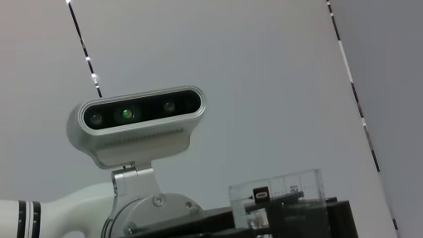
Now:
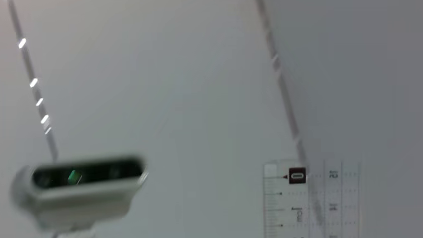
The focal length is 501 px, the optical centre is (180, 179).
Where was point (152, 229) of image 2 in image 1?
[202, 184]
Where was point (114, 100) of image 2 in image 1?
[162, 54]
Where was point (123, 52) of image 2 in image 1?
[170, 3]
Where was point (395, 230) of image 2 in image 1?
out of view
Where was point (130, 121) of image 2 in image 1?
[178, 75]
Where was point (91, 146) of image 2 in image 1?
hidden
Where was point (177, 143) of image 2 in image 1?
[227, 95]
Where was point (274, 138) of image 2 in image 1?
[328, 88]
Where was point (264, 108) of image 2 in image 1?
[318, 56]
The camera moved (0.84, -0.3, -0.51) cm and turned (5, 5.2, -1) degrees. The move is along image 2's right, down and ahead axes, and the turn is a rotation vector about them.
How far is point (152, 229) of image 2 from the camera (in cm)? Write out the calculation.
In image 1: (202, 184)
Lens distortion: small
With the camera's turn undone = (202, 184) rotated by (-5, -5.2, 1) degrees = (156, 228)
Disparity in x = 156 - 152 = 4 px, too small to triangulate
Estimated depth: about 82.2 cm
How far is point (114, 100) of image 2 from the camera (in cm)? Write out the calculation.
In image 1: (162, 54)
Lens distortion: small
With the camera's turn undone = (162, 54) rotated by (-5, -5.2, 1) degrees = (119, 98)
Disparity in x = 119 - 114 = 5 px, too small to triangulate
Estimated depth: about 81.5 cm
